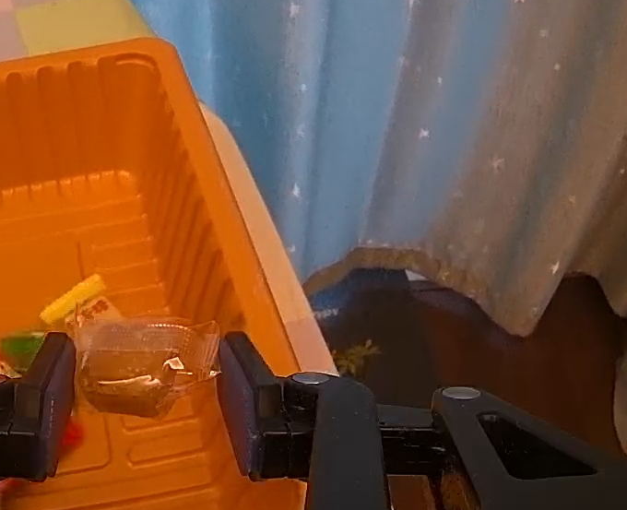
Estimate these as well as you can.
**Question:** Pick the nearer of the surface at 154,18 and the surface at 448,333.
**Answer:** The surface at 154,18

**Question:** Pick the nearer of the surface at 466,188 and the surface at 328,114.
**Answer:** The surface at 328,114

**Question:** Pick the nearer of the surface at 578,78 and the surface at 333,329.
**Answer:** The surface at 578,78

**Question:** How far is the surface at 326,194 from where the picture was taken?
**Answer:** Around 1.116m

